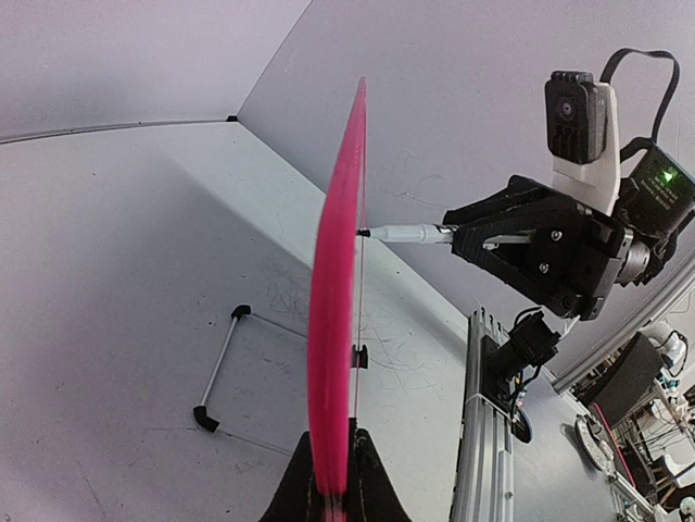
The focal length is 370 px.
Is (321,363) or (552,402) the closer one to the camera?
(321,363)

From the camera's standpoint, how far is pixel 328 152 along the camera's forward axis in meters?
0.826

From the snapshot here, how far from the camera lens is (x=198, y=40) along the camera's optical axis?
0.561 metres

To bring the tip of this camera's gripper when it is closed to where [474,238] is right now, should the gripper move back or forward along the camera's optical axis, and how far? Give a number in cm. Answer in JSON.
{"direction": "forward", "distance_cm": 9.7}

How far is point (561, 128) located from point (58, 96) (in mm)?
599

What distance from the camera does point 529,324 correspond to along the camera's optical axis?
583mm

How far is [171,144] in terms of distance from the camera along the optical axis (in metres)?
0.577

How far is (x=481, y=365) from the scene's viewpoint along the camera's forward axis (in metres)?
0.634

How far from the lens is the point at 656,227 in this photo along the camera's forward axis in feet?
0.661

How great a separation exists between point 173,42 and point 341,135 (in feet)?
1.369

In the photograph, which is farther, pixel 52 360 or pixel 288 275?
pixel 288 275

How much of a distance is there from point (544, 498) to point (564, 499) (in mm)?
82

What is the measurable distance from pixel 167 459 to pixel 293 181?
2.019ft

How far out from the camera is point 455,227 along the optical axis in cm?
19.2

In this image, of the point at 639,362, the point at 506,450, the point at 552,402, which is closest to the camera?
the point at 506,450

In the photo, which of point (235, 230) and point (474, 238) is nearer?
point (474, 238)

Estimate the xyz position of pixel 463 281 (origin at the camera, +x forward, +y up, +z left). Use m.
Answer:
(0.801, -0.060, -0.282)

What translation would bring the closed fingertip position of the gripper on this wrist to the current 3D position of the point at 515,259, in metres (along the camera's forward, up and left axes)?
(0.114, 0.049, -0.107)

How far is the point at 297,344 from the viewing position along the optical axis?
42.2 centimetres

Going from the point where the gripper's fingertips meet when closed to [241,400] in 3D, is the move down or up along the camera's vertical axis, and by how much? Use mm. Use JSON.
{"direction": "down", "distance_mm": 85}

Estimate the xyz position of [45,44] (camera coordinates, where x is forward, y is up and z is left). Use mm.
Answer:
(317, 270, 377)

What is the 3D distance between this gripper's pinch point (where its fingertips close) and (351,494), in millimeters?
27

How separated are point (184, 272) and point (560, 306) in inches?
14.46

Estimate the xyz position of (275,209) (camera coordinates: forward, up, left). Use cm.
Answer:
(62.6, 7.7, 10.8)

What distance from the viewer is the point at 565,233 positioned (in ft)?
0.619

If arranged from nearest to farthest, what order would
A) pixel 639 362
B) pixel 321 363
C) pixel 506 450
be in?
pixel 321 363 → pixel 506 450 → pixel 639 362

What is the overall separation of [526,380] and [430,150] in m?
0.493
